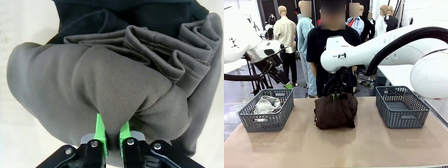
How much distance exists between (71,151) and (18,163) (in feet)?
1.400

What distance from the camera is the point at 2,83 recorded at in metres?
0.295

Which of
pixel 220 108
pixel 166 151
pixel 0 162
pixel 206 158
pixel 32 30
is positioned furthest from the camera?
pixel 0 162

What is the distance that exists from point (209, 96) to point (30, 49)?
0.198 metres

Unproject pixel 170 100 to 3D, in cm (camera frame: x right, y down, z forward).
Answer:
(4.6, 1.3, 12.2)

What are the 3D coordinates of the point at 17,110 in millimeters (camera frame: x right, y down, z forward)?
(-211, 59, 317)

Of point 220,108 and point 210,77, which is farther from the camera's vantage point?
point 220,108

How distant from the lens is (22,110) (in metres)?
0.316

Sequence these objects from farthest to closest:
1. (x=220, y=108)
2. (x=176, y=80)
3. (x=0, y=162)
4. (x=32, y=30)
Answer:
(x=0, y=162)
(x=220, y=108)
(x=32, y=30)
(x=176, y=80)

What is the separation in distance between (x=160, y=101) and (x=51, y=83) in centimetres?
9.1

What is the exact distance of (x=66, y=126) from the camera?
5.95 inches

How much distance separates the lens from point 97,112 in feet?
0.433

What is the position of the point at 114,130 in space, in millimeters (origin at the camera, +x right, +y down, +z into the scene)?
(2, 35, 118)

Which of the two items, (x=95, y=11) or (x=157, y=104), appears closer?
(x=157, y=104)

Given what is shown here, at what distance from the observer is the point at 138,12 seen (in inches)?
6.69

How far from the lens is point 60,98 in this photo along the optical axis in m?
0.136

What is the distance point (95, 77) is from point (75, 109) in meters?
0.036

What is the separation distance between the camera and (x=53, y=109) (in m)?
0.145

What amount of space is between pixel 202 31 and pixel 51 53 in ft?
0.518

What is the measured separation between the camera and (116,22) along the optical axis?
0.172 m

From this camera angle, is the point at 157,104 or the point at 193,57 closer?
the point at 157,104

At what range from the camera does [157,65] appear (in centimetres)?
14.3

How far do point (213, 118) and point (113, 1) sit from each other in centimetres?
32.3
